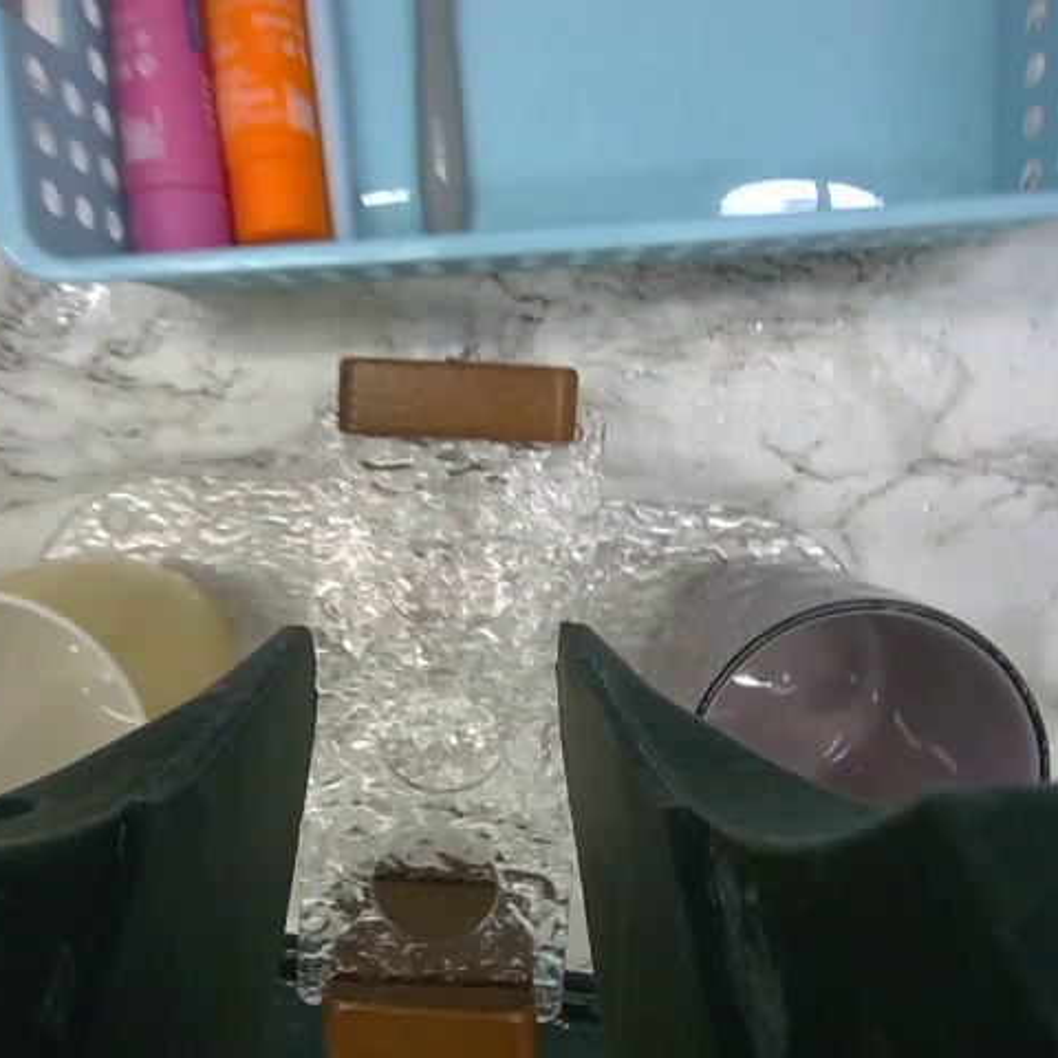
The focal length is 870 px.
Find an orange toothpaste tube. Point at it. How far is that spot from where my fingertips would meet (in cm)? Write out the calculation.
Where the fingertips would meet: at (435, 648), depth ~ 14.9 cm
Orange toothpaste tube: at (258, 49), depth ~ 24.9 cm
Ahead = object depth - fingertip depth = 24.9 - 14.9 = 10.0 cm
Right of the fingertips ~ -5.6 cm
Down from the fingertips ~ -16.1 cm
Total distance = sqrt(ahead**2 + right**2 + down**2) = sqrt(10.0**2 + (-5.6)**2 + (-16.1)**2) = 19.8 cm
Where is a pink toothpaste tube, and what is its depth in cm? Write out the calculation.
Position in the image: (177, 186)
Edge pixels: (119, 128), (214, 117)
Apparent size = sqrt((214 - 119)**2 + (128 - 117)**2) = 96 px
True size ~ 2.6 cm
Distance from the camera = focal length * true size / apparent size = 870 * 2.6 / 96 = 23.6 cm
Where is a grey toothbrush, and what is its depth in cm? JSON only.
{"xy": [446, 133], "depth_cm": 26.9}
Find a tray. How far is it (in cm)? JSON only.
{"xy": [646, 131], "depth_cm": 27.3}
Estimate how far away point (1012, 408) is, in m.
0.284
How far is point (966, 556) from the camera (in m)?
0.291
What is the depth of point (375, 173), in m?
0.276
